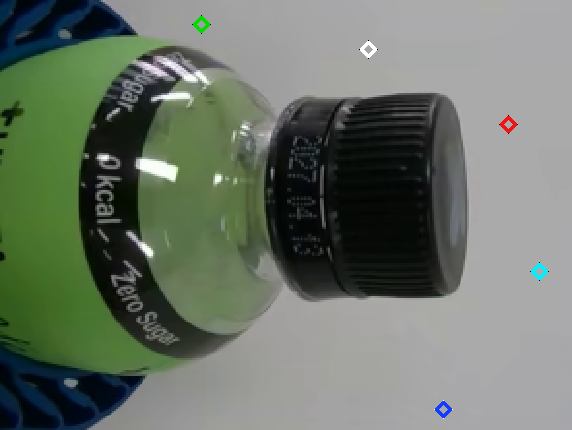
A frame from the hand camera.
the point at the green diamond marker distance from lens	15.3 in.
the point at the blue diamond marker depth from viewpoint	8.8 in.
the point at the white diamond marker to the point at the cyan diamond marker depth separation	3.0 in.
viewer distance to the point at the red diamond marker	10.4 in.
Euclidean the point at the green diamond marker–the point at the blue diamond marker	12.6 in.
